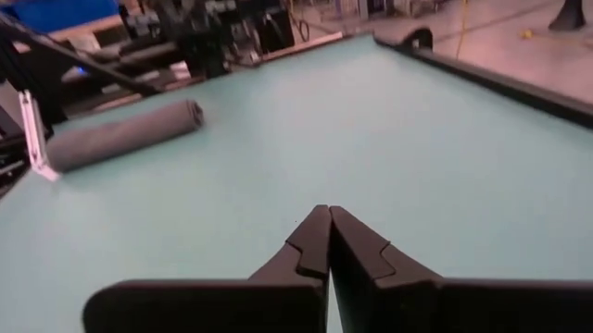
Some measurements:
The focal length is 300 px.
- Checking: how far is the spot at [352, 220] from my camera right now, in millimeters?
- 91 mm
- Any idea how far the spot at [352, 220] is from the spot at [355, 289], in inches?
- 0.9 in
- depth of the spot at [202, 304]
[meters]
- 0.034 m
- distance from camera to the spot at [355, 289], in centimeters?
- 7.2 cm
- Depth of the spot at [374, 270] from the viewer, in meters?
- 0.062 m
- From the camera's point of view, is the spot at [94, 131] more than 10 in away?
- Yes
